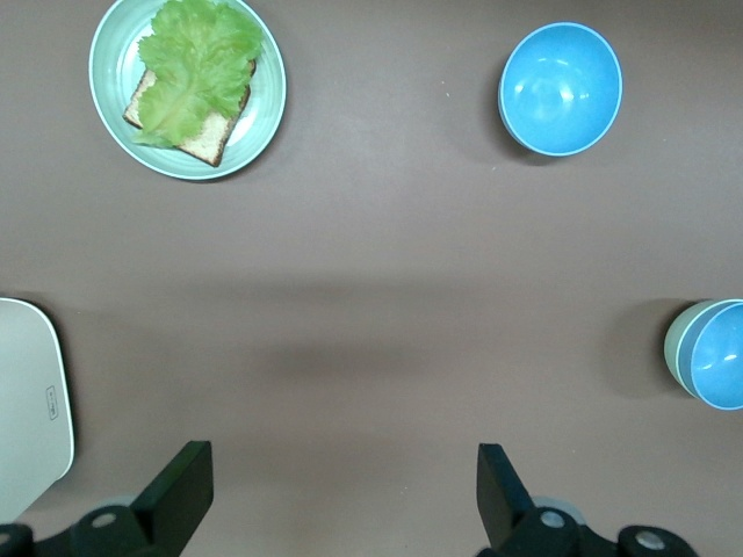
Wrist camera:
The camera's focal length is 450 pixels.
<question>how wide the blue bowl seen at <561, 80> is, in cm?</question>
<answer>12.9</answer>
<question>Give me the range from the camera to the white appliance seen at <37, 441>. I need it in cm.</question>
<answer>47.4</answer>
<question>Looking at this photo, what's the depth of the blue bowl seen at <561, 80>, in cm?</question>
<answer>50.1</answer>
